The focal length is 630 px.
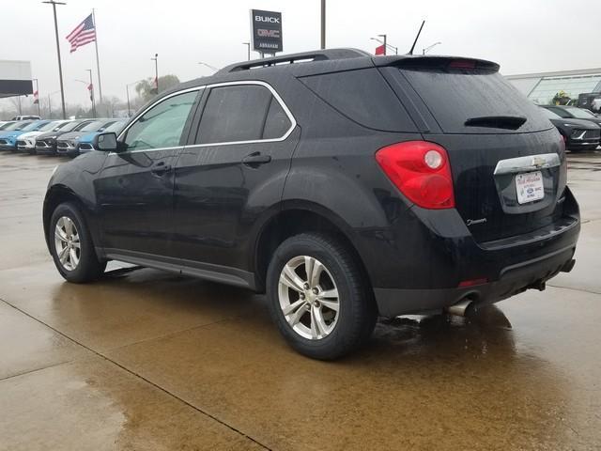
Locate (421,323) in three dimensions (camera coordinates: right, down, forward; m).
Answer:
(0.85, 0.69, 4.48)

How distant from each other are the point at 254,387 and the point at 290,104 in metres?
1.72

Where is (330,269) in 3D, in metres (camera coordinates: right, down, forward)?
(0.17, 0.25, 3.61)

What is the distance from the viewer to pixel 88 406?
3.27m

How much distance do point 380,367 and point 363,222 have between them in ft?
2.97

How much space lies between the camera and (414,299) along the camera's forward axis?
337 centimetres

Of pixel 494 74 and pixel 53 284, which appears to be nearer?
pixel 494 74

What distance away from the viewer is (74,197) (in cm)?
564

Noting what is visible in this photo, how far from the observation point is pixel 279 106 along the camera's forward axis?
403 centimetres

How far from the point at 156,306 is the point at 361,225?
7.52 feet

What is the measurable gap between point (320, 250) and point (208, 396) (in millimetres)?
1006

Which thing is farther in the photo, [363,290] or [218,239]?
[218,239]

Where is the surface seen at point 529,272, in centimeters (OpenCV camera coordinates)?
(128, 26, 355)

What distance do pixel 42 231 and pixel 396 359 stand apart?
6.37m

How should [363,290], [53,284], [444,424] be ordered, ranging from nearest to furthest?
[444,424] → [363,290] → [53,284]

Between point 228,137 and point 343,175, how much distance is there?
1104 mm

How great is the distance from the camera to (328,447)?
281 centimetres

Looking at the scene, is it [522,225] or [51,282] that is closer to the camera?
[522,225]

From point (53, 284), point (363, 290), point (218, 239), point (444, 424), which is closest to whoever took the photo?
point (444, 424)

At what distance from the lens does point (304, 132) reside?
12.5 ft

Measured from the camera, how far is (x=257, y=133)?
4.10 m

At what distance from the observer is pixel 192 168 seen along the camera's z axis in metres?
4.44

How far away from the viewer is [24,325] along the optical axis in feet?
15.1
